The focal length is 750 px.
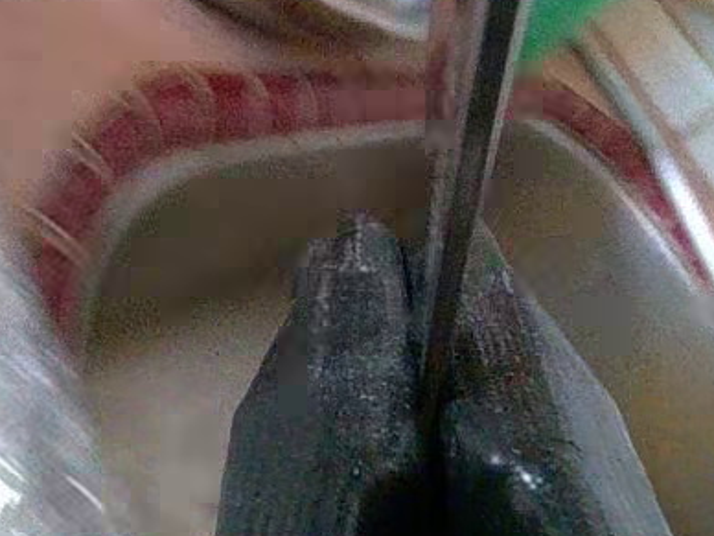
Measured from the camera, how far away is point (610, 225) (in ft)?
1.20

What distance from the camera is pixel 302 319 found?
0.07 meters

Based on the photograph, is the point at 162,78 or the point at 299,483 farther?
the point at 162,78

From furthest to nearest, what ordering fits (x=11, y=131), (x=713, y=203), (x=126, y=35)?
(x=713, y=203)
(x=126, y=35)
(x=11, y=131)

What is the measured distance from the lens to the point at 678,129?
425 millimetres

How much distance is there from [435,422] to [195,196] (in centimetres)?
13.5

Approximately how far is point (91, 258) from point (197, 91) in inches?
2.14

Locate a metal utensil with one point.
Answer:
(484, 45)

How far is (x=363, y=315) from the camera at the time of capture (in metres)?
0.07

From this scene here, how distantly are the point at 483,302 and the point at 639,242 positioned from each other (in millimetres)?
319

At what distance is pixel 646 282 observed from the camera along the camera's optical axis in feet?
1.20

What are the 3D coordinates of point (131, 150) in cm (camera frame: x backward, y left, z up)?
(-16.1, 5.0, 2.6)

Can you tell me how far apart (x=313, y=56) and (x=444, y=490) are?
17.2 cm

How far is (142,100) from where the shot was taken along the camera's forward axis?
0.17 m

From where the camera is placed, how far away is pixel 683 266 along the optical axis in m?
0.36

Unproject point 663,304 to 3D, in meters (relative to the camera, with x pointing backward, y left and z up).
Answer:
(-0.362, -0.147, -0.017)

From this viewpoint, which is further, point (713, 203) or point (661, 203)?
point (713, 203)

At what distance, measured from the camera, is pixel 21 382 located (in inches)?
3.81
